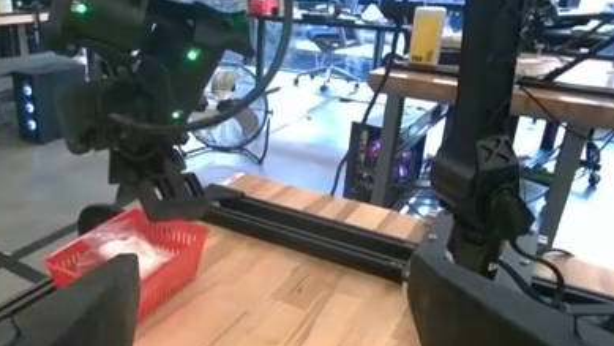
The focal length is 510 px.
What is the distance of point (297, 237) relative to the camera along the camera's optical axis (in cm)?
66.5

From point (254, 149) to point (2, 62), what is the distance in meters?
1.774

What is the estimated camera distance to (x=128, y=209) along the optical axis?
576 millimetres

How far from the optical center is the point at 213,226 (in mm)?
703

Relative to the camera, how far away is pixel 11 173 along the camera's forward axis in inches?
115.53

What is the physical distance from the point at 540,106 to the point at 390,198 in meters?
0.642

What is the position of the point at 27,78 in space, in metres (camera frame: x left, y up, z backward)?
(1.855, 0.634, -3.188)

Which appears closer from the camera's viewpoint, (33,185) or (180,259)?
(180,259)

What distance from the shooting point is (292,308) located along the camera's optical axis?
544 millimetres

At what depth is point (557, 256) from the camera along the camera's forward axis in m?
0.694

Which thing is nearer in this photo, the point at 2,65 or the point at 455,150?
the point at 455,150

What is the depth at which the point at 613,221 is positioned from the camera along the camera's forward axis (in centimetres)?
286.3

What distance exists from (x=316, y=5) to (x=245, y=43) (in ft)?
13.302

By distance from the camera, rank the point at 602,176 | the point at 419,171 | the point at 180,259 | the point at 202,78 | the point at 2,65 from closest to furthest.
the point at 202,78
the point at 180,259
the point at 419,171
the point at 2,65
the point at 602,176

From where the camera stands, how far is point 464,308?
0.089m

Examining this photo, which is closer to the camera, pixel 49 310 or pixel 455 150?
pixel 49 310

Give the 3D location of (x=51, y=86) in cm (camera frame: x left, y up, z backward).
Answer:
(174.7, 59.8, -330.4)

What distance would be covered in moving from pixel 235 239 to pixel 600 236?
253.2 cm

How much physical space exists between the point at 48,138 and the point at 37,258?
61.99 inches

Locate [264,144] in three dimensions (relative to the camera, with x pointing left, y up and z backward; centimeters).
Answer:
(29.5, 18.9, -342.5)

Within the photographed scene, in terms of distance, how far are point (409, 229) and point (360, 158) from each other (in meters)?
1.750

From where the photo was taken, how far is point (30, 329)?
0.063 m

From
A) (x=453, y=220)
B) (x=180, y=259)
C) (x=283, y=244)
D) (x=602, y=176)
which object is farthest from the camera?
(x=602, y=176)
